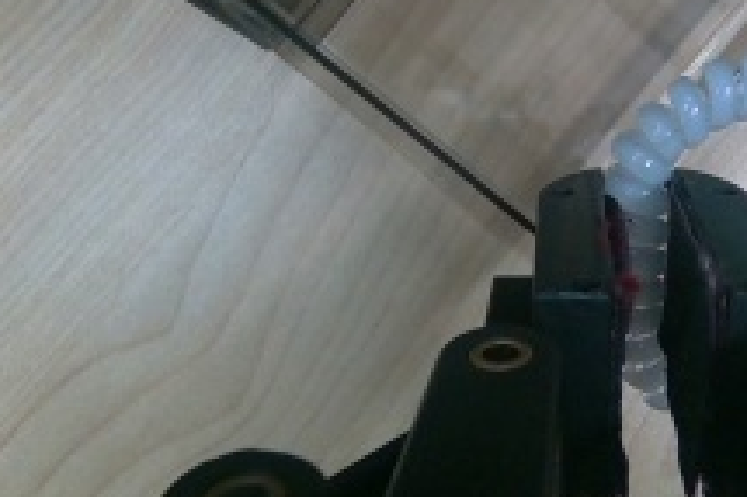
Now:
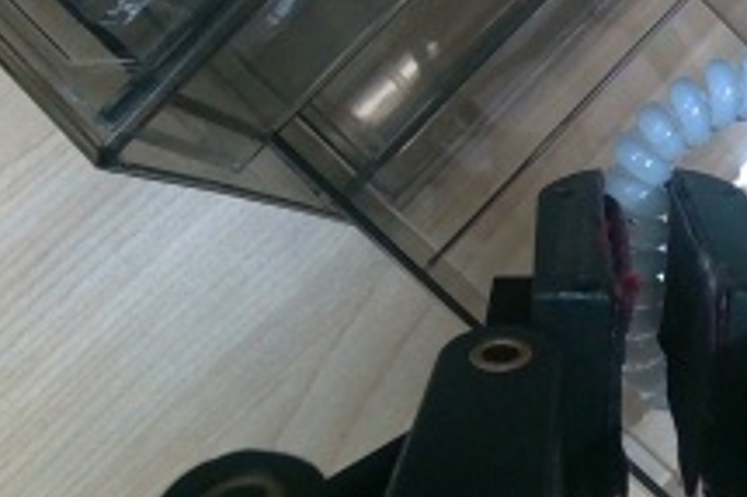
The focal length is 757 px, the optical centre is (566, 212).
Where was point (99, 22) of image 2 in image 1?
moved
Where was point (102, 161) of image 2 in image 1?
out of view
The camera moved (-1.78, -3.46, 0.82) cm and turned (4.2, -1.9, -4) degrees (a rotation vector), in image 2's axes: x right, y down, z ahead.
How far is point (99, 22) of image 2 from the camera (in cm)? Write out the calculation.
Same point in image 1: it moved, so can't triangulate
Depth: about 7.8 cm
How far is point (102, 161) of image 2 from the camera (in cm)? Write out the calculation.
Same point in image 1: out of view, so can't triangulate
Depth: about 7.7 cm
